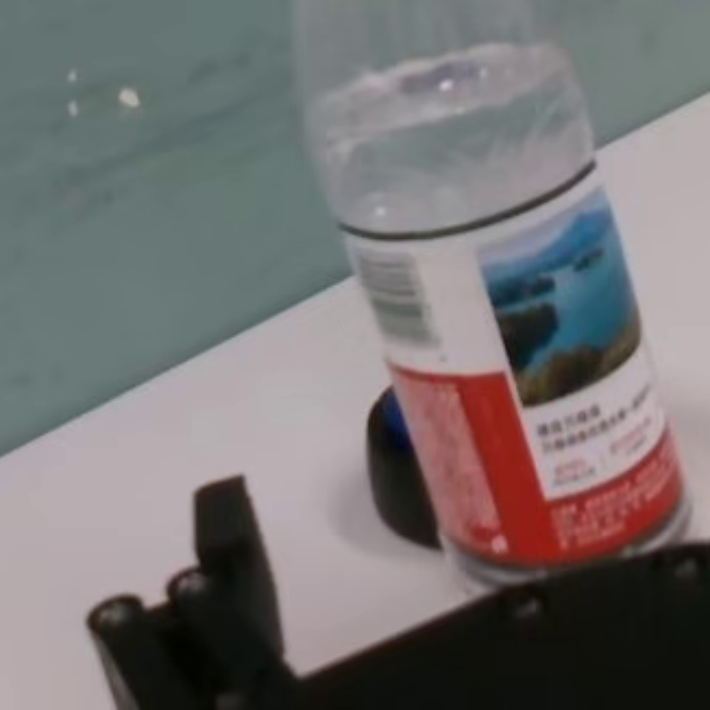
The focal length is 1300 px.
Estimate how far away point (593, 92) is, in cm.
69.7
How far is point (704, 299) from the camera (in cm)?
50.2
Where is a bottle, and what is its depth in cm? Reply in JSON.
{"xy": [482, 210], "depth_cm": 28.7}
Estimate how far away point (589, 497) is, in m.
0.307
